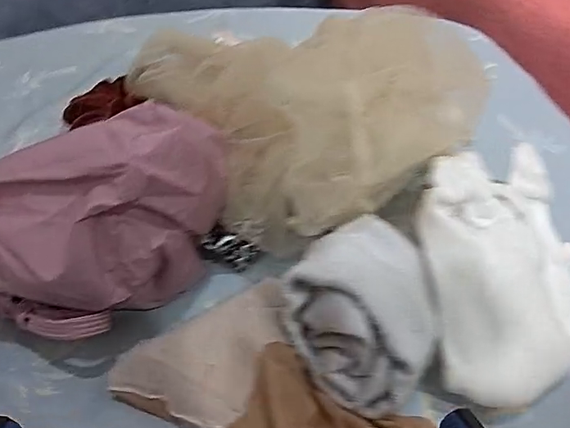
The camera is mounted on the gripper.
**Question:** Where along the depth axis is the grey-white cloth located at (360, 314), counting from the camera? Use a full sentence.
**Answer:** The camera is separated from the grey-white cloth located at (360, 314) by 15.1 cm.

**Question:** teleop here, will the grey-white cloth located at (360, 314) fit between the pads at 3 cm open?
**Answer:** no

